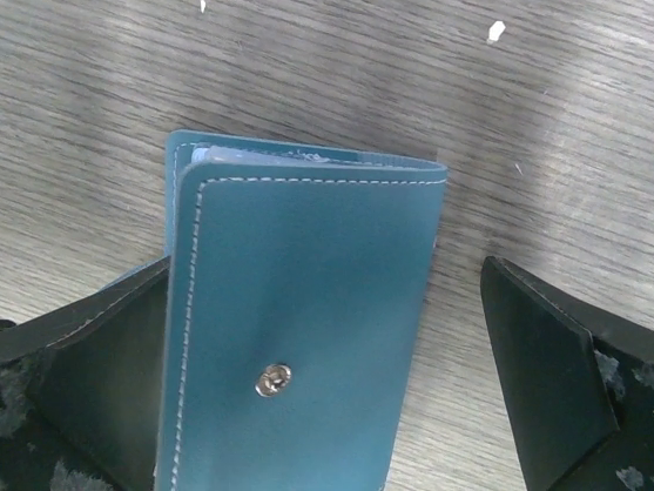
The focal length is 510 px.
(1) gripper has to go left to reach the metal snap stud? Yes or no?
Solution: yes
(2) Estimate the distance between the fingertips and the card holder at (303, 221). Answer in cm. No need to be exact. Number only.
Solution: 5
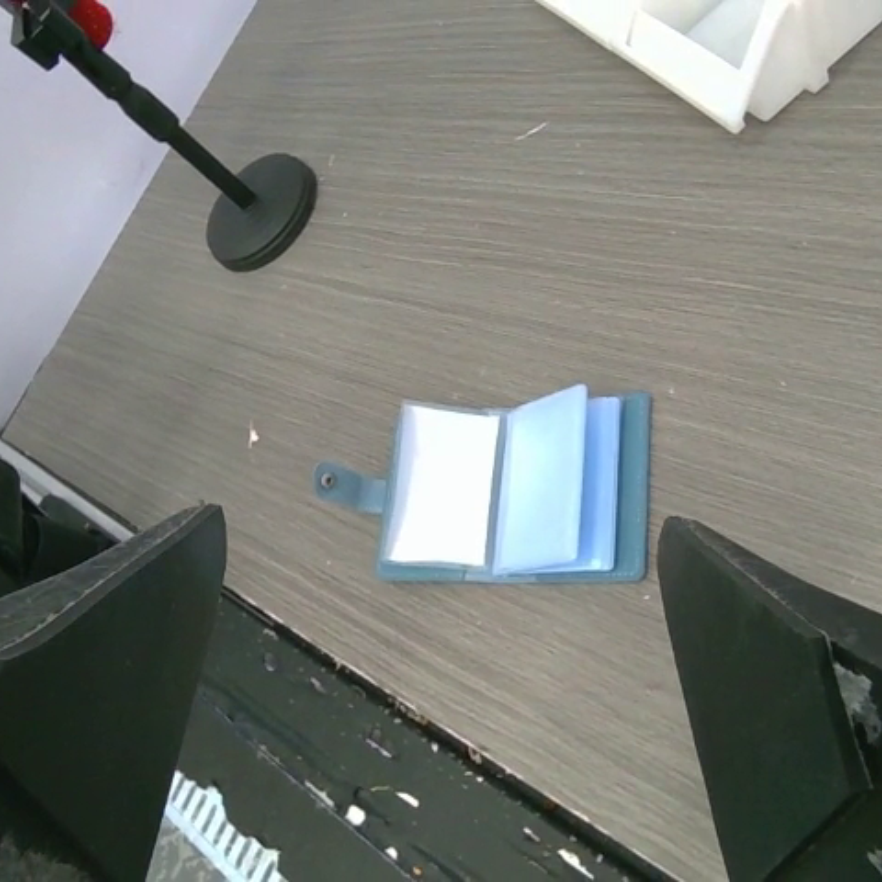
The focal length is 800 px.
(3) gripper has to go left to reach the blue card holder at (355, 491)? Yes or no?
Solution: yes
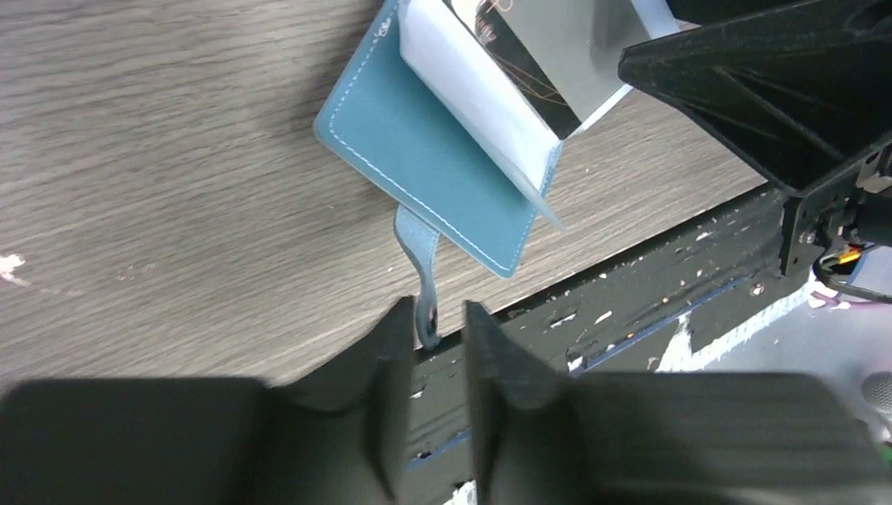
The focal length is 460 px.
(4) gripper has to go left to reach the card holder at (385, 125)? Yes or no?
Solution: yes
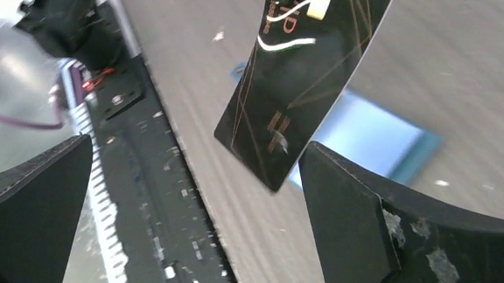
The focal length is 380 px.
(5) gripper has to go left to reach the black card at (311, 44)? Yes or no?
Solution: no
